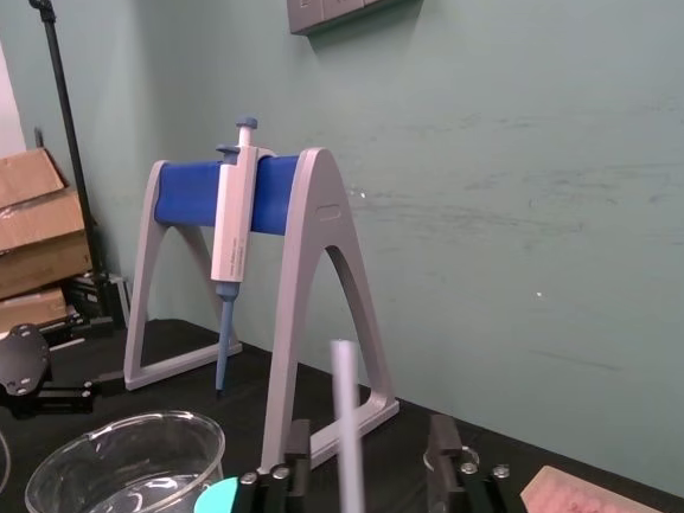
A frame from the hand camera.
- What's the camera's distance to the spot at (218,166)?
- 0.478m, roughly.
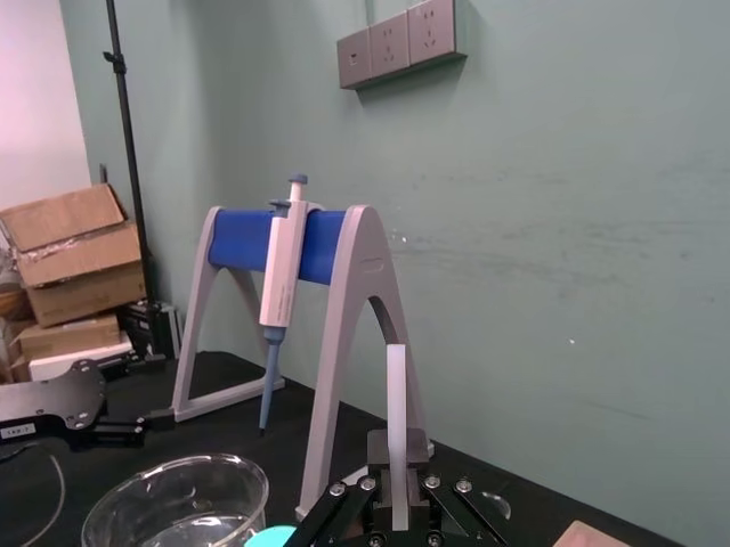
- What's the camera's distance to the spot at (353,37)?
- 0.800m, roughly.
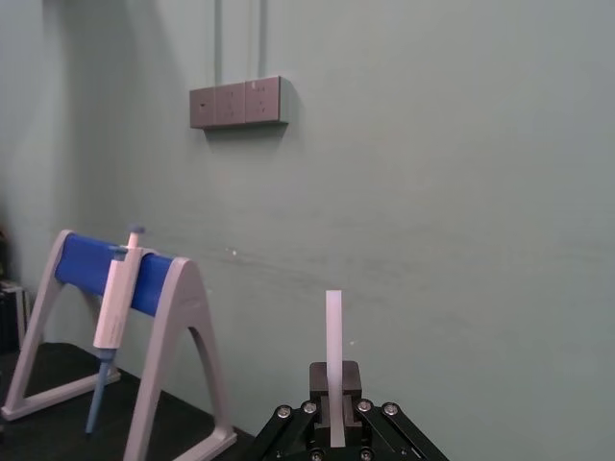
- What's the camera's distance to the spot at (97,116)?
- 1.142m, roughly.
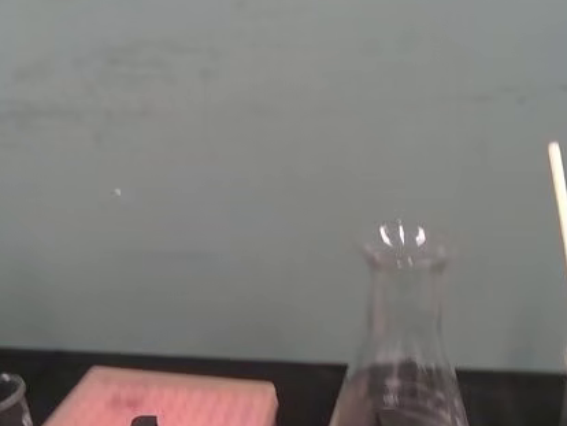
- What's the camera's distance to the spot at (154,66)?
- 0.609m, roughly.
